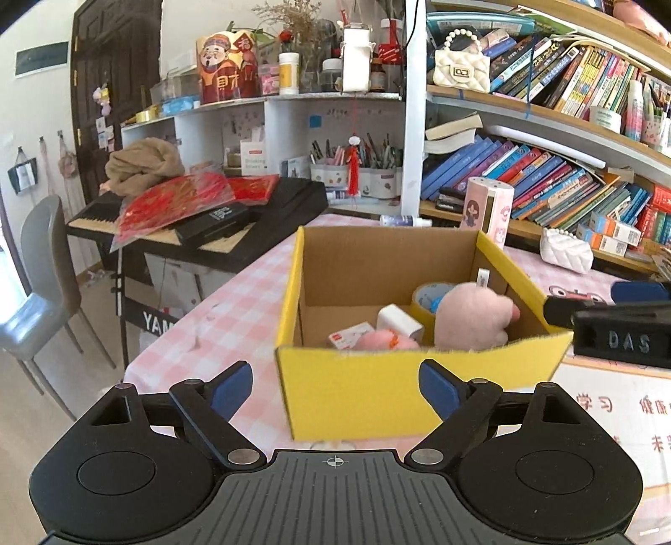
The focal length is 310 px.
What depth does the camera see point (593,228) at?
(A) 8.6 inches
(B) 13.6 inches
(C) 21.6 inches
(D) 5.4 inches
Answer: C
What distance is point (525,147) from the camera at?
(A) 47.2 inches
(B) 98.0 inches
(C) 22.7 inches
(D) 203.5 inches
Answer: C
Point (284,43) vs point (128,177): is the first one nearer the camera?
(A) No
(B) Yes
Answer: B
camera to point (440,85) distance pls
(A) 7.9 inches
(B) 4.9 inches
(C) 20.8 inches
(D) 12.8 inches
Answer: C
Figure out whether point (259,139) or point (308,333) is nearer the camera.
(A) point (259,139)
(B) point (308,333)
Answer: B
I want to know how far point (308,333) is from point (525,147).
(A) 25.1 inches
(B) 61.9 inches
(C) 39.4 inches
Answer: A
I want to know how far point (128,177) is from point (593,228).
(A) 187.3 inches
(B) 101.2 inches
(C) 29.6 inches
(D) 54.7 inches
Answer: D
